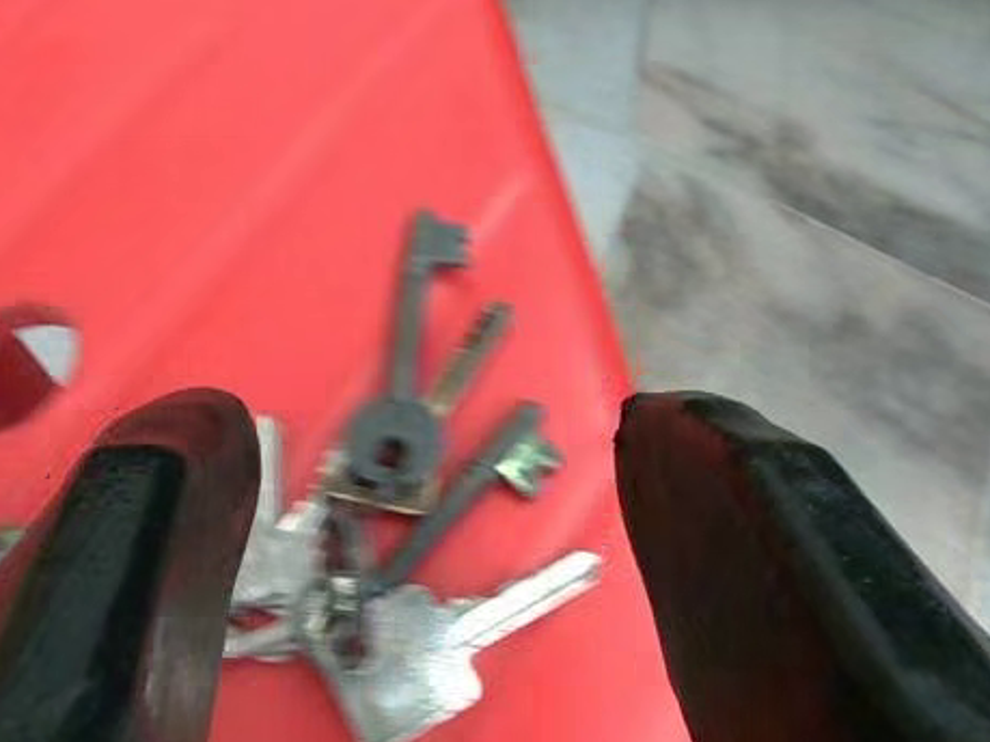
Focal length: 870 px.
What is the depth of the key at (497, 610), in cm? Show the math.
Actual span ≈ 5.1 cm
Edge pixels: (337, 700), (596, 555)
Span in pixels = sqrt((596 - 337)^2 + (700 - 555)^2) = 297 px
Distance from the camera = focal length * actual span / span in pixels = 870 * 5.1 / 297 = 14.9 cm
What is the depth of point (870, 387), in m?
0.652
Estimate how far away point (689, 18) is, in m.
0.817
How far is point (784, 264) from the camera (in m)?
0.699
